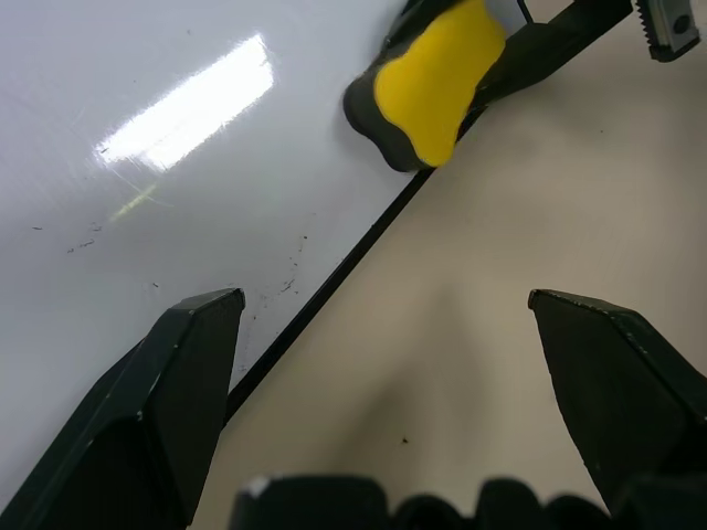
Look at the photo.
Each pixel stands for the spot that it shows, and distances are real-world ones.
<question>The spot at <6, 243> and the spot at <534, 308>: distance? A rough figure will do.</question>
<answer>That's roughly 123 mm.</answer>
<question>Find the distance between the spot at <159, 362> and the camera. A rough figure will do.</question>
<answer>Roughly 64 mm from the viewpoint.</answer>
<question>Compared with the spot at <294, 248>, is the spot at <534, 308> farther from the camera? Return a boolean.</question>
<answer>False</answer>
